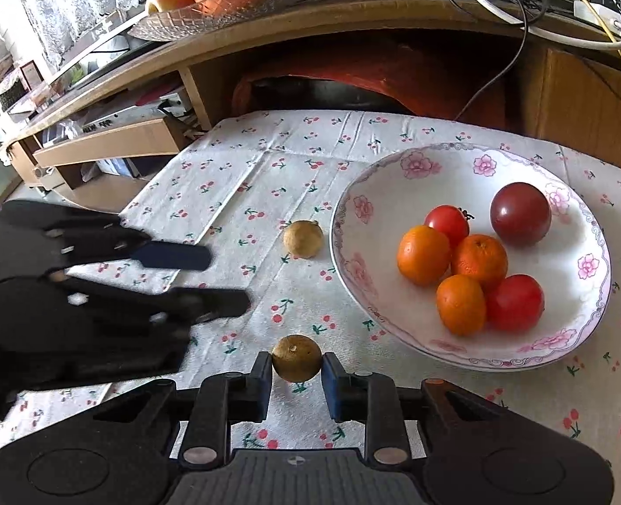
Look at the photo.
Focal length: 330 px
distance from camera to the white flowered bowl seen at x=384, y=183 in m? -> 0.230 m
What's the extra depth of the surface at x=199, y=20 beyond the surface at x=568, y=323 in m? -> 0.132 m
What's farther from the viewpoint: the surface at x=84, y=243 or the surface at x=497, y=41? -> The surface at x=497, y=41
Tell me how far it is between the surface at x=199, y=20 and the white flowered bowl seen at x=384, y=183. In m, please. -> 0.259 m
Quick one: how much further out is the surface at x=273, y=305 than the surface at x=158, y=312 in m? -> 0.082 m
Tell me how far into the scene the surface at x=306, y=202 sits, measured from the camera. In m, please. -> 0.267 m
